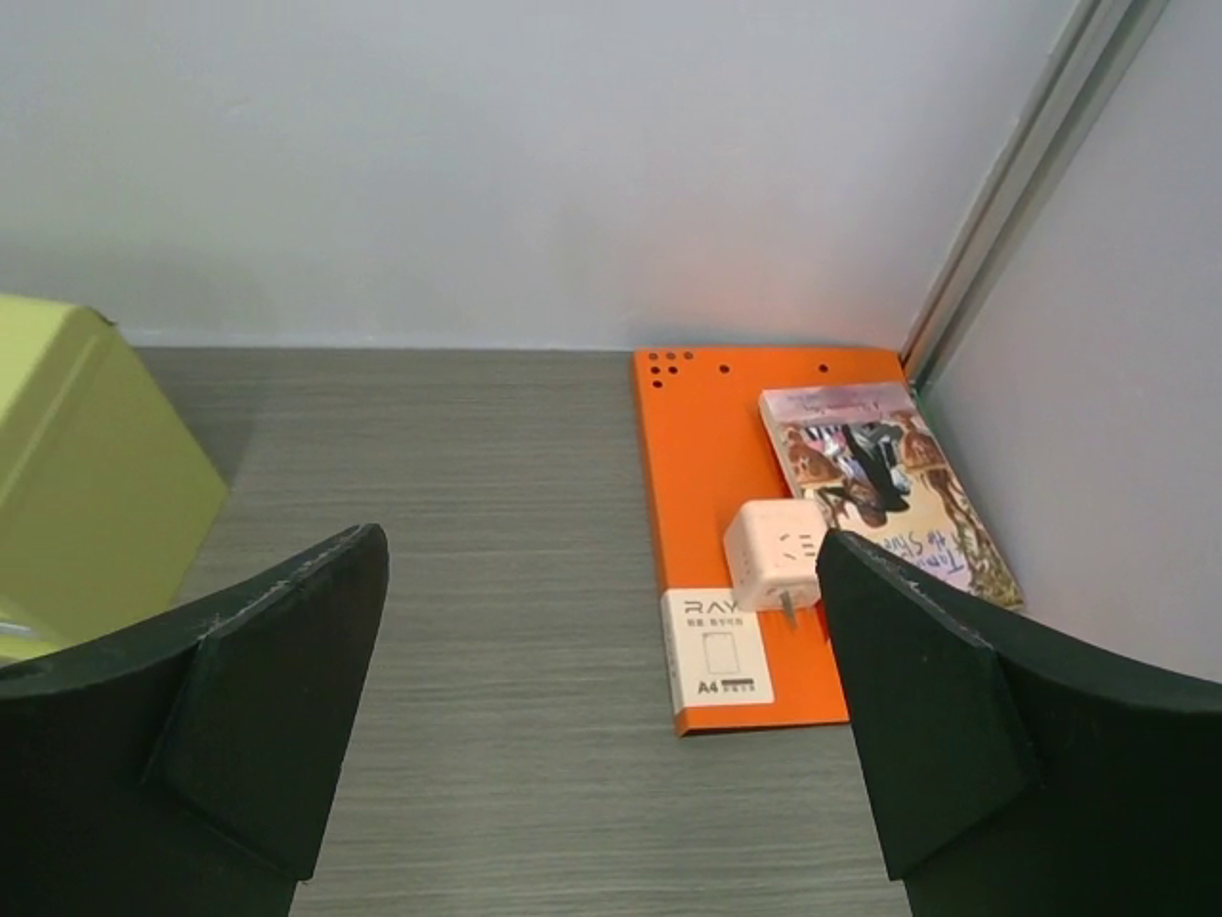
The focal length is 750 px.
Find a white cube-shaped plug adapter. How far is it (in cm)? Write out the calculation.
Location: (774, 535)
Edge pixels: (775, 499), (775, 608)
Apparent size = 608 - 499 = 109 px
True size ≈ 7.1 cm
Distance = focal length * true size / apparent size = 750 * 7.1 / 109 = 48.9 cm
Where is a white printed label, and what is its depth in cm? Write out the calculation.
Location: (715, 644)
Edge pixels: (710, 588), (723, 704)
Apparent size = sqrt((723 - 710)^2 + (704 - 588)^2) = 117 px
True size ≈ 7.7 cm
Distance = focal length * true size / apparent size = 750 * 7.7 / 117 = 49.4 cm
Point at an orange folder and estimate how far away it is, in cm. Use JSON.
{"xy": [711, 463], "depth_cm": 57.1}
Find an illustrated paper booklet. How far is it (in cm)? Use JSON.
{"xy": [860, 449], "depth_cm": 55.9}
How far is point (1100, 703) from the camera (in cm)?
6.3
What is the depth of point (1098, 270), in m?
0.44
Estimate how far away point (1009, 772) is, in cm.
7.7
